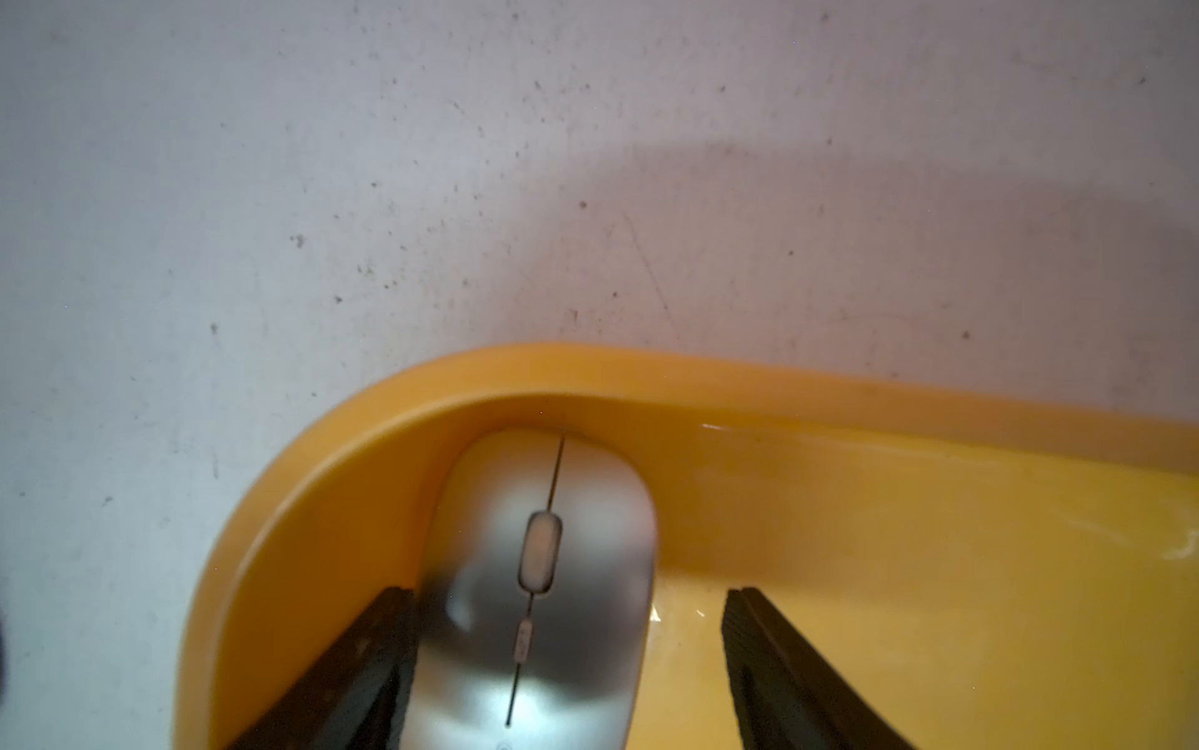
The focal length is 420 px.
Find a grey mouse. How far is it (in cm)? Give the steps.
Position in the image: (534, 592)
Edges: (420, 583), (649, 612)
Span in the image = √((649 - 420)² + (612 - 583)²) = 231 px
Actual span ≈ 5.0 cm
Depth = focal length · actual span / span in the image = 420 · 5.0 / 231 = 9.1 cm
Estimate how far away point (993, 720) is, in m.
0.121
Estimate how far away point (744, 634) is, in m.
0.089
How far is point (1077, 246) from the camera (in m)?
0.110
